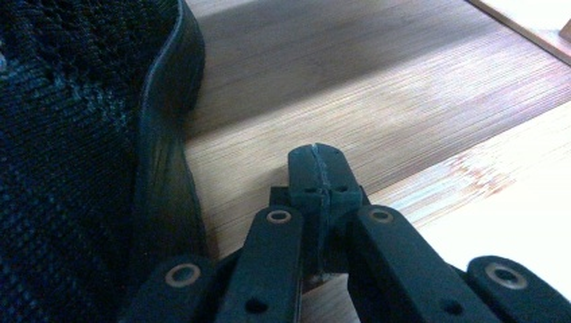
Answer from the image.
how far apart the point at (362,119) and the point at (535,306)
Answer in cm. 9.6 centimeters.
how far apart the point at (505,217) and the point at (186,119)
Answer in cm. 13.8 centimeters.
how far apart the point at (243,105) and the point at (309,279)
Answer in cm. 8.7 centimeters.
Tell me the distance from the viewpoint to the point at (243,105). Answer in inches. 5.6 inches.
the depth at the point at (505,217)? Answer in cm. 10.7 centimeters.
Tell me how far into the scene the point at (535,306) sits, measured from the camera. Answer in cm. 4.8 centimeters.
